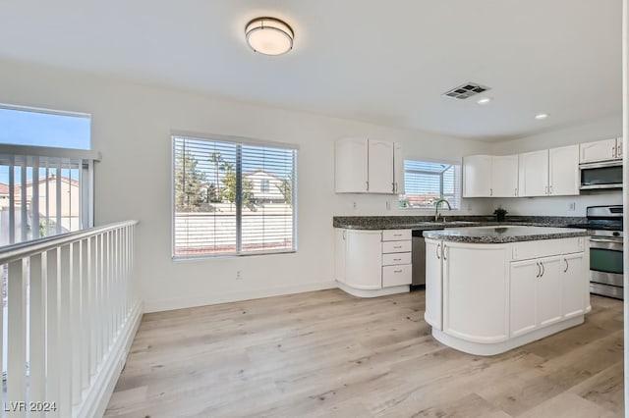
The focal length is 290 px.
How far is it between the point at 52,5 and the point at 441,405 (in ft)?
11.2

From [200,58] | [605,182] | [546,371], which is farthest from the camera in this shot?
[605,182]

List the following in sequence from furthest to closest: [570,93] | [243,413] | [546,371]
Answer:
[570,93] > [546,371] > [243,413]

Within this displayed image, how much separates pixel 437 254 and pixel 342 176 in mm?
1885

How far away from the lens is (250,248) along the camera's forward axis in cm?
357

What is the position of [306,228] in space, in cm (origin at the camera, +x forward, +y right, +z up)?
(386, -11, -26)

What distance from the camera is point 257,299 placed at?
3.49 m

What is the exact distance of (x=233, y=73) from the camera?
2.71m

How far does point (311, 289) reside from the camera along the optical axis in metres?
3.85

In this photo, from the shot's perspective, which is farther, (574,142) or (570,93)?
(574,142)

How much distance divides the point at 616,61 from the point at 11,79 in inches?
207

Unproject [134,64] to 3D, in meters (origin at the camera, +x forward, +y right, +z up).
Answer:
(2.54, -1.60, 1.29)

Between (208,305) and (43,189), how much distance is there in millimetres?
1875

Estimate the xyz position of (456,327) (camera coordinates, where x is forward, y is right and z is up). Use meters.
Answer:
(2.27, 1.12, -0.94)

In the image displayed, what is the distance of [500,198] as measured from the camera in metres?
5.48

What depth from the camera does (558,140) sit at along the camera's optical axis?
4617 millimetres

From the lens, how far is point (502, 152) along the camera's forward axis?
5430 mm

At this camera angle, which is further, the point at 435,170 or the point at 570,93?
the point at 435,170

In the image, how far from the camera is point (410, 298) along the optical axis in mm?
3586

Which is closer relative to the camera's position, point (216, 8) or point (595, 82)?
point (216, 8)

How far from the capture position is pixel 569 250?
8.48 feet

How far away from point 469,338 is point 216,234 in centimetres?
272

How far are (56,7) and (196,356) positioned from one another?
8.38 feet
